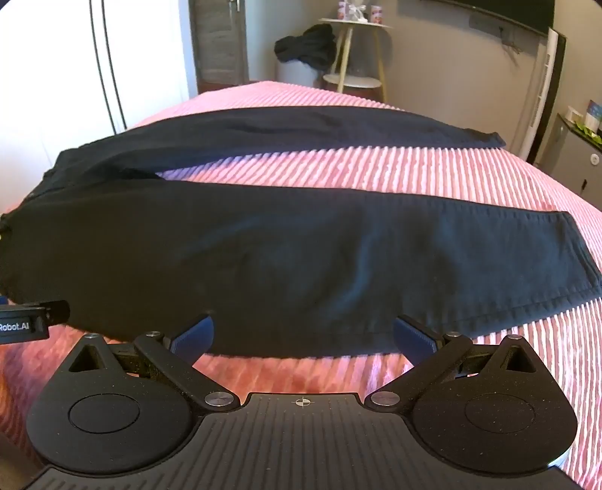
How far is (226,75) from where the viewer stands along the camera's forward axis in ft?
8.692

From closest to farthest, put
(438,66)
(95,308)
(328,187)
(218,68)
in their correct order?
1. (95,308)
2. (328,187)
3. (438,66)
4. (218,68)

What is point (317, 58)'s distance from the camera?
1.631 metres

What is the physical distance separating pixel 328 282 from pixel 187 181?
26.8 cm

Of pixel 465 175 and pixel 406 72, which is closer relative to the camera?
pixel 465 175

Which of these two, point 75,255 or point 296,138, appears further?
point 296,138

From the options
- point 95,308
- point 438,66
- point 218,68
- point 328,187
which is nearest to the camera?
point 95,308

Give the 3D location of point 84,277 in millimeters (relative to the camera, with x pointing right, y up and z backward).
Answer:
(-262, -25, -258)

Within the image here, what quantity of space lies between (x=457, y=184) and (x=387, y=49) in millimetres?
1803

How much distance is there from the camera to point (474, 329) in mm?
220

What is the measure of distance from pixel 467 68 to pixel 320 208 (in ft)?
5.824

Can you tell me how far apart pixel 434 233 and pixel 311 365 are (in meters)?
0.194

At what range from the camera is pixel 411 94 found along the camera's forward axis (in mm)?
1624

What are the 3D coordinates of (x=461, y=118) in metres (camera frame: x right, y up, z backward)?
(1.034, 0.919, -1.499)

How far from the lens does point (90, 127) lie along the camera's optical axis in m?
0.997

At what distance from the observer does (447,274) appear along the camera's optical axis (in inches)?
10.07

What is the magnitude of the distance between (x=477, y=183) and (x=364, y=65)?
1862mm

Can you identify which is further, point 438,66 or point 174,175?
point 438,66

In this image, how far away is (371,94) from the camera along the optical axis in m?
1.709

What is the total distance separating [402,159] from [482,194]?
13.6 cm

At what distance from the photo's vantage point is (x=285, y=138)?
1.484ft

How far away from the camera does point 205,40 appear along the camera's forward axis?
94.99 inches

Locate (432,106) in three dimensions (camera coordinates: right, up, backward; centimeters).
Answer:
(86.4, 102.2, -158.7)
